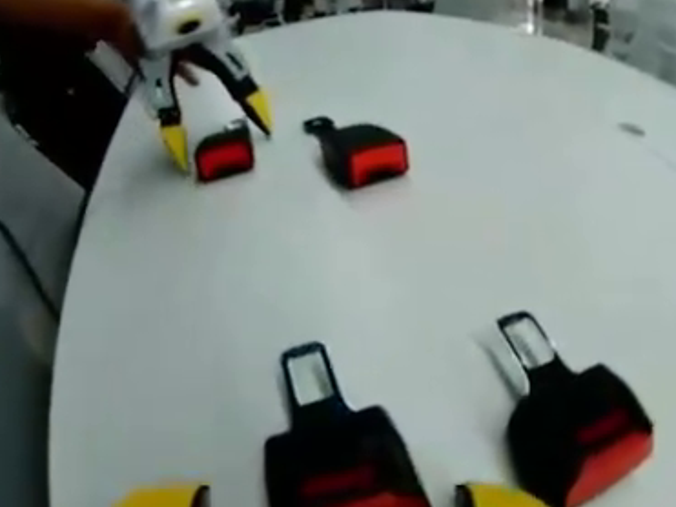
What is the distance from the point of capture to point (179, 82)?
30.64 inches

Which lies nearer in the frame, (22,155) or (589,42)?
(22,155)

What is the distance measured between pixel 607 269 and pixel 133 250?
32.3 cm

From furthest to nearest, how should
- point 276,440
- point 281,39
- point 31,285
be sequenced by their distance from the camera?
1. point 281,39
2. point 31,285
3. point 276,440

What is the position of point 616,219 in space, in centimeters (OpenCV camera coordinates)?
(20.3, -3.4, 22.7)

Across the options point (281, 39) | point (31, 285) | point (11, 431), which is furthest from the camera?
point (281, 39)

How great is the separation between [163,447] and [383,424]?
0.327ft

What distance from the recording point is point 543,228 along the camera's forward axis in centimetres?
22.3

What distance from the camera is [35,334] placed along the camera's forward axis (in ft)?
0.700

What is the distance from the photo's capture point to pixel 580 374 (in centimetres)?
11.7

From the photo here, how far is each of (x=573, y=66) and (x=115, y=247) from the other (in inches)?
33.05

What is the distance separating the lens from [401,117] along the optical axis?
1.263 ft

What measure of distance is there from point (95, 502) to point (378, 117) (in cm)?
39.9

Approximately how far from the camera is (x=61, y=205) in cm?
32.8

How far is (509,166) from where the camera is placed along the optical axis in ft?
0.944

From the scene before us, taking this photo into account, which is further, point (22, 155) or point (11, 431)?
point (22, 155)

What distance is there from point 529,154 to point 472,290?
187 millimetres

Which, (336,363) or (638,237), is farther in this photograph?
(638,237)

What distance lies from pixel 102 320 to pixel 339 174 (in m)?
0.193

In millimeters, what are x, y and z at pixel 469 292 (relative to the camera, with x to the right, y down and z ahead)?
(68, 18, 190)

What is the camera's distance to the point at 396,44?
74.7 cm

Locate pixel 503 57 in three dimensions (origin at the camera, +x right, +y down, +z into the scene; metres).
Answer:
(0.321, -0.394, 0.633)

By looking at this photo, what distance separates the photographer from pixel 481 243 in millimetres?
218
